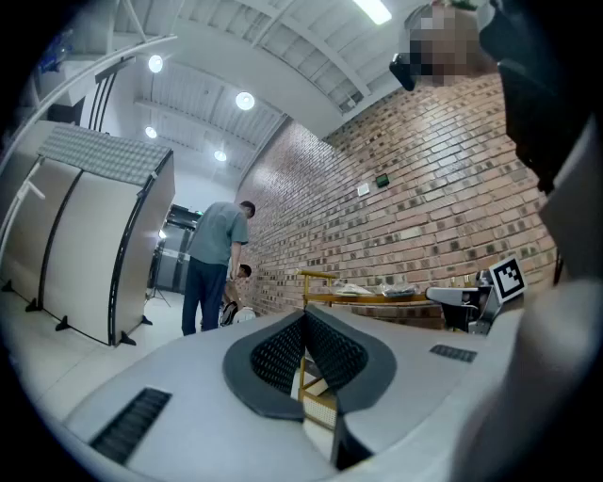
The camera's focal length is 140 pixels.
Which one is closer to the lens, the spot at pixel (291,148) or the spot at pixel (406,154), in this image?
The spot at pixel (406,154).
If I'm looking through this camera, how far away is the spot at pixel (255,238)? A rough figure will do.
2.4 metres.
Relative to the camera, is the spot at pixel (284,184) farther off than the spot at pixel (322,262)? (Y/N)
Y.
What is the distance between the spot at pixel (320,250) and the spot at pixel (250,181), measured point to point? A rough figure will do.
4.1 metres.
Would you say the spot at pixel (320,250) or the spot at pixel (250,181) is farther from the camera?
The spot at pixel (250,181).
